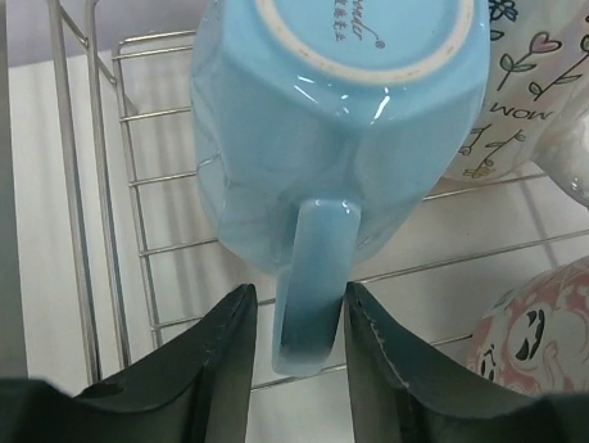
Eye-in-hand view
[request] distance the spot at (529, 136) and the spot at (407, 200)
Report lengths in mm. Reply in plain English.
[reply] A string stretched from the spot at (529, 136) to the spot at (407, 200) would measure 77 millimeters.
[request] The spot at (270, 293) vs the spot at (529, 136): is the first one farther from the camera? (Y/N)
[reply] Y
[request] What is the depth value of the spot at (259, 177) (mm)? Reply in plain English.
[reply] From the viewpoint of this photo, the spot at (259, 177) is 113 millimeters away.
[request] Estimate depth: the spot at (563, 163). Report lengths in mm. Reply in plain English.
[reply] From the viewpoint of this photo, the spot at (563, 163) is 190 millimeters away.
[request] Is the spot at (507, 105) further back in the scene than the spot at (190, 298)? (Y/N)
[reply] N
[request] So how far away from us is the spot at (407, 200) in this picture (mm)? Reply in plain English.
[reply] Along the camera's viewing axis, the spot at (407, 200) is 119 millimeters out.
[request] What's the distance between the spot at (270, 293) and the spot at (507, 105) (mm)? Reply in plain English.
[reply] The distance from the spot at (270, 293) to the spot at (507, 105) is 120 millimeters.
